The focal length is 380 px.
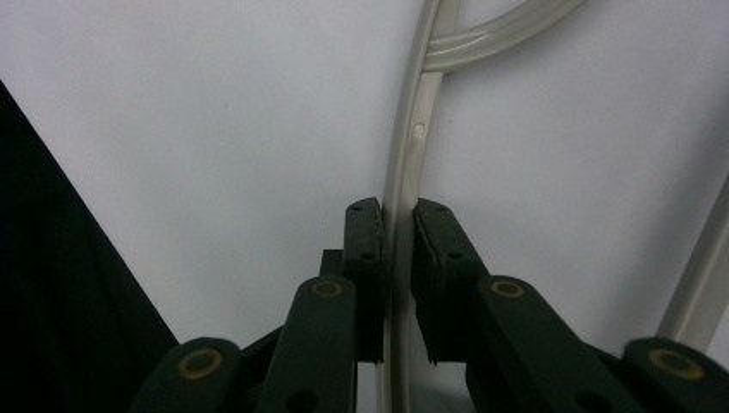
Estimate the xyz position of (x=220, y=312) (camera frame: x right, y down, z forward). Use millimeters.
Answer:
(-43, 32, 112)

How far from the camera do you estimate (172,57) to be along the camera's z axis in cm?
11.2

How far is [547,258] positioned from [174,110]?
11.9 centimetres

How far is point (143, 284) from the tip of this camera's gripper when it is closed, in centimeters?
7.8

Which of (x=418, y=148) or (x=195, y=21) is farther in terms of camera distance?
(x=195, y=21)

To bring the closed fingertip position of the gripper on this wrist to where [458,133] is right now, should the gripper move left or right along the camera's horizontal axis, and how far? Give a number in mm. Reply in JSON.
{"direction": "right", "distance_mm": 18}

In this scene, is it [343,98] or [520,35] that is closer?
[520,35]

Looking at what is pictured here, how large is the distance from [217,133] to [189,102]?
13 millimetres

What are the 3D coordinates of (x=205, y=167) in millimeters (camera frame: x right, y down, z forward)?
(-48, -12, 112)

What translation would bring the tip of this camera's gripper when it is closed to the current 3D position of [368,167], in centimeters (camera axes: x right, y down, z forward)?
(-0.7, -1.8, -0.3)

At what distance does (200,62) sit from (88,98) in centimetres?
3.7

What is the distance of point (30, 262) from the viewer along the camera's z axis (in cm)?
17.4

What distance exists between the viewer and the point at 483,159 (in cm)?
10.8

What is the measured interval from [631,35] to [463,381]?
0.110 meters

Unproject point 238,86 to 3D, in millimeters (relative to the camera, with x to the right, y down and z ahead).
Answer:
(-38, -36, 112)

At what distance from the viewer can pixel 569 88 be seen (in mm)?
106

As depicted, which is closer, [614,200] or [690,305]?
[690,305]

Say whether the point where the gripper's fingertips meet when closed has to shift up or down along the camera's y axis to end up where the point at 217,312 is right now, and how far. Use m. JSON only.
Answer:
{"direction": "down", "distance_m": 0.025}

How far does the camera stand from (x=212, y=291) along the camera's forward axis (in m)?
0.112

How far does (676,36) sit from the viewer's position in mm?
105

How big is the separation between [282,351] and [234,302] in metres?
0.068

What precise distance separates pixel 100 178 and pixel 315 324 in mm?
97

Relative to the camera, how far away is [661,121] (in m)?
0.105

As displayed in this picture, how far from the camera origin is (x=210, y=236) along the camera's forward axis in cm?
11.2

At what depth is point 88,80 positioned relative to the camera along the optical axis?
0.114 metres
